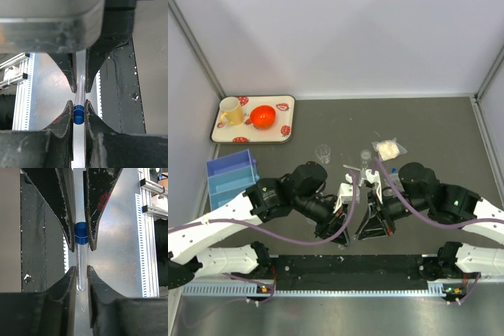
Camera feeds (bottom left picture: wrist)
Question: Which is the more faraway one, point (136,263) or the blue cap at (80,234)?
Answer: point (136,263)

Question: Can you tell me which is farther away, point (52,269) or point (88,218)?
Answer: point (52,269)

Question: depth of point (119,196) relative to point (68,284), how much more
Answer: about 45.6 centimetres

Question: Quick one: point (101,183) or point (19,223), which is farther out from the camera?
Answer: point (19,223)

